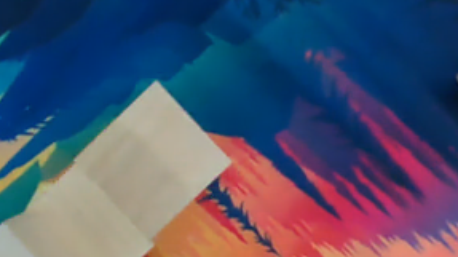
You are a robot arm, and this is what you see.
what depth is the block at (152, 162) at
0.406 meters
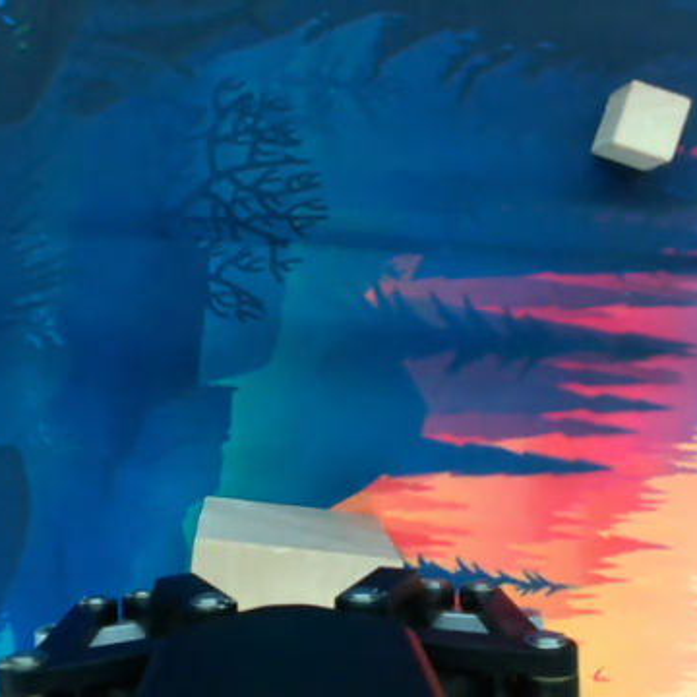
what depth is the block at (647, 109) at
0.274 meters
